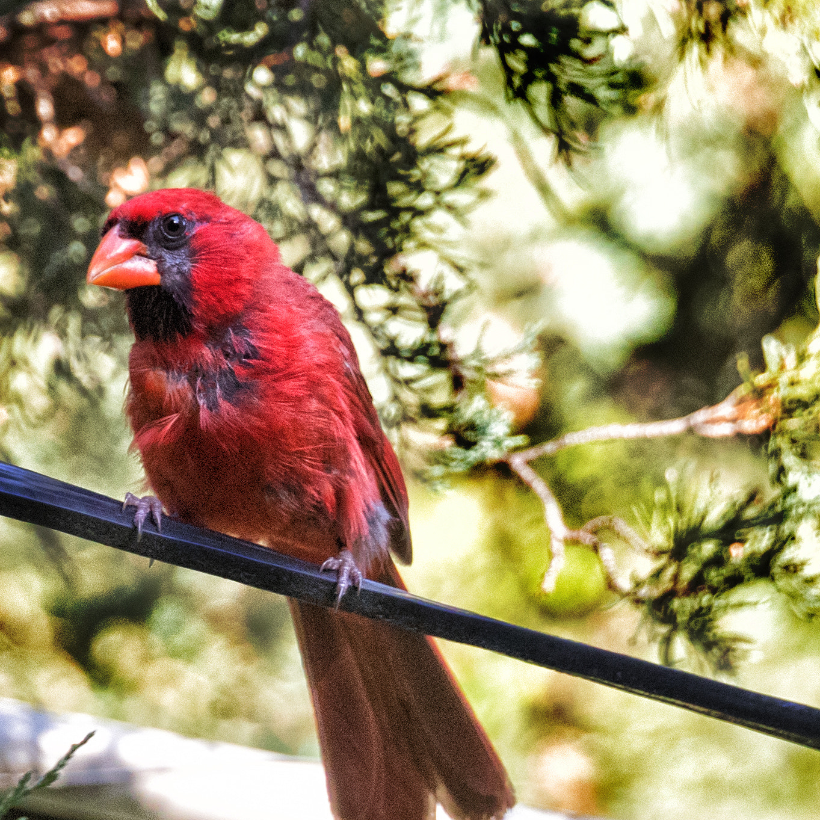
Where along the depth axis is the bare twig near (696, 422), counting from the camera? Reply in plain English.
33.6 centimetres.

